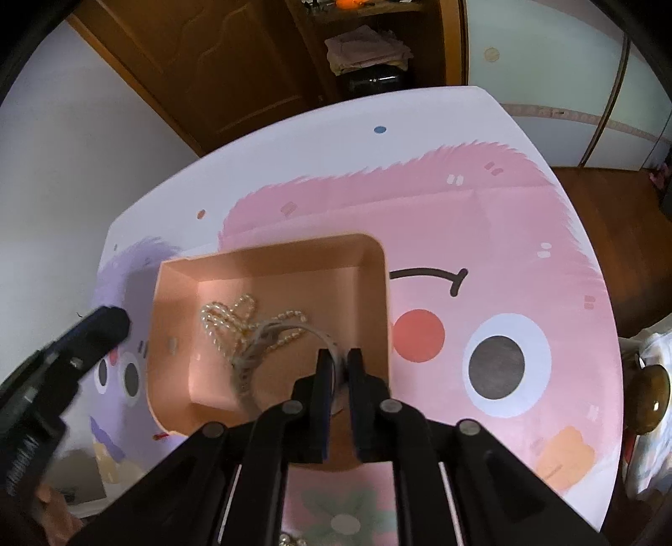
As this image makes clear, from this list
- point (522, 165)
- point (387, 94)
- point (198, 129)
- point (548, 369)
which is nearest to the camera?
point (548, 369)

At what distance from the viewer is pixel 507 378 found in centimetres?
13.2

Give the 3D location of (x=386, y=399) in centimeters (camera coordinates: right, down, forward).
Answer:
(1.7, 3.8, 8.3)

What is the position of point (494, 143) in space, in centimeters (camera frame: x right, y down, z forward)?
(15.2, -14.0, 18.3)

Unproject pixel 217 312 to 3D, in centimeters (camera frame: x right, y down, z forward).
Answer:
(-10.0, 1.9, 19.9)

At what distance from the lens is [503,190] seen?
168 millimetres

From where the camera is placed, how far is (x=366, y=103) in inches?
9.44

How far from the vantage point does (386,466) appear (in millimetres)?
135

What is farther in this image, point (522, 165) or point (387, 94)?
point (387, 94)

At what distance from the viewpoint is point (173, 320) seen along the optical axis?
183mm

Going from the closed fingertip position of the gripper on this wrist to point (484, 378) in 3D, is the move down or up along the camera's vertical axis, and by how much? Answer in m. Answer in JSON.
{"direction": "down", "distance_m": 0.020}

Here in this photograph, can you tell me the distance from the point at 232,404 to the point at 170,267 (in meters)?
0.12

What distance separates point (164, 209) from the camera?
0.935 ft

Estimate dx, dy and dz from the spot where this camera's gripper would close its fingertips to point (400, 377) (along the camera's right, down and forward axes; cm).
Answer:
(3.9, 1.9, 2.3)

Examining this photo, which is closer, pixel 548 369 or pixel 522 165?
pixel 548 369

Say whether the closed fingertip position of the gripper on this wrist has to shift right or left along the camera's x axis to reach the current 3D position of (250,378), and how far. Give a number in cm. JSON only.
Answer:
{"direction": "left", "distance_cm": 6.5}

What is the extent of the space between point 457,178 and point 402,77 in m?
0.83

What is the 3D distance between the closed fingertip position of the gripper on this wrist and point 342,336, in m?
0.04

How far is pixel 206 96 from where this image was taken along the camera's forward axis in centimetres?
92.5

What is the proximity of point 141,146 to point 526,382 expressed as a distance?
1.49 metres

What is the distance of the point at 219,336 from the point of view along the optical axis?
0.635 feet

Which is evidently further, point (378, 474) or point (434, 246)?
point (434, 246)

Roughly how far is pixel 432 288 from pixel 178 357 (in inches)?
8.13

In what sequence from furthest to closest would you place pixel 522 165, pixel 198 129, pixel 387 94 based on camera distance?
pixel 198 129
pixel 387 94
pixel 522 165

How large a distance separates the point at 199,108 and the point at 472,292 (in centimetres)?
152.4

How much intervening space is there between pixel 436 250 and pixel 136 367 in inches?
12.79

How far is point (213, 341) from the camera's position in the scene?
0.636 ft
